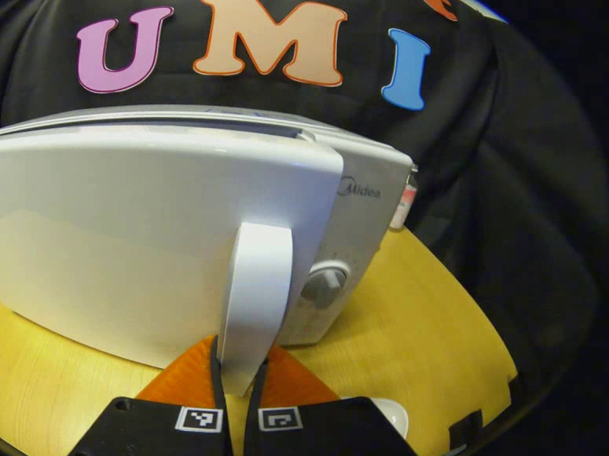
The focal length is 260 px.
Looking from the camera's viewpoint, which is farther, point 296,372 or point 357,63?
point 357,63

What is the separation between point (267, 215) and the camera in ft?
0.310

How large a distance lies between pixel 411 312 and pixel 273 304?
0.351 m

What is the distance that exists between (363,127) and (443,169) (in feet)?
1.022

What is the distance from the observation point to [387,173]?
152 mm

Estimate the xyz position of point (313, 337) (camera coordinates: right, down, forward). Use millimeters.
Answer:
(16, 133, 251)

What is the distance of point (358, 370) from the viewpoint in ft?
0.821

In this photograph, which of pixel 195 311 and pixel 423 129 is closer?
pixel 195 311

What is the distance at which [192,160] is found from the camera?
0.078m

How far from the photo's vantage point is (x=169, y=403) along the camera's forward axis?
56 mm

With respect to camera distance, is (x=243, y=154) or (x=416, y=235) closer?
(x=243, y=154)

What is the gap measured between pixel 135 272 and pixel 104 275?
0.023 m

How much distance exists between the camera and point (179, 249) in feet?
0.318

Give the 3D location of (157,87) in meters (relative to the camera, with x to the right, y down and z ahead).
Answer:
(-0.324, -0.398, 0.440)

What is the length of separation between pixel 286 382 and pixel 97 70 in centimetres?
79.9

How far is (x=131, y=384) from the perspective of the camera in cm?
14.4

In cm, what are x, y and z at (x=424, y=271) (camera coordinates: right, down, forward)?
(24.9, 9.5, 46.2)

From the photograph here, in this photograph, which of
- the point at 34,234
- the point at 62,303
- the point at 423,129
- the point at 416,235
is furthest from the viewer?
the point at 416,235

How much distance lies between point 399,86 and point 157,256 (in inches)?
27.79

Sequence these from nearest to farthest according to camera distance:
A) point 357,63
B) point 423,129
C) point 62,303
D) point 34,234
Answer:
1. point 34,234
2. point 62,303
3. point 357,63
4. point 423,129

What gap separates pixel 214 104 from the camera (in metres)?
0.501

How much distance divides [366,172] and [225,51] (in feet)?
1.742

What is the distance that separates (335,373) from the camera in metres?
0.240
